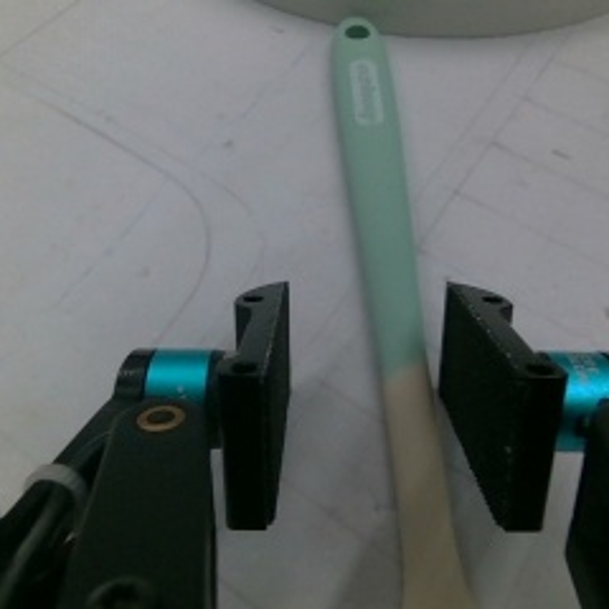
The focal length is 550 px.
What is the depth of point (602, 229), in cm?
12.7
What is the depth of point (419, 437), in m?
0.09
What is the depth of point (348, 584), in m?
0.09
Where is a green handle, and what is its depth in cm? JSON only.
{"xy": [369, 125], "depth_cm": 13.3}
